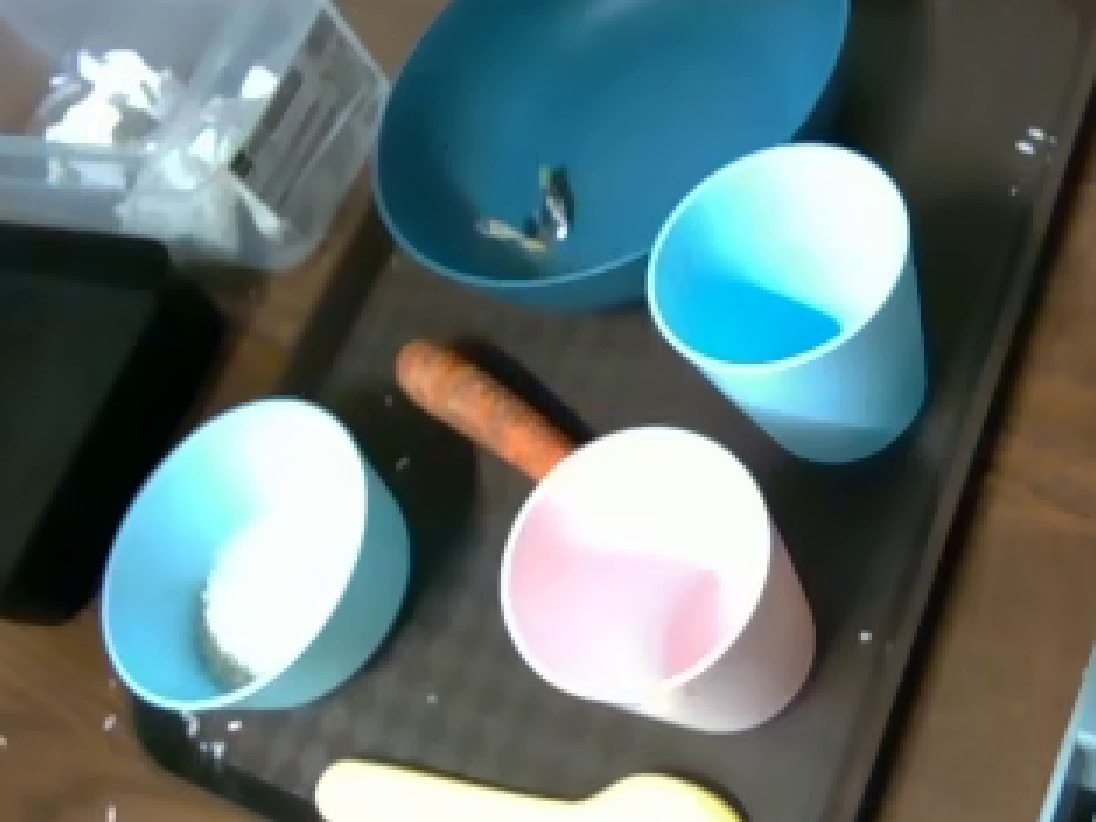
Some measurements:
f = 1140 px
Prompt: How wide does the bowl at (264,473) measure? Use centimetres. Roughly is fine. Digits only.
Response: 12

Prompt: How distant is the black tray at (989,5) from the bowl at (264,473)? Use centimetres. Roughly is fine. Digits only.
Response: 33

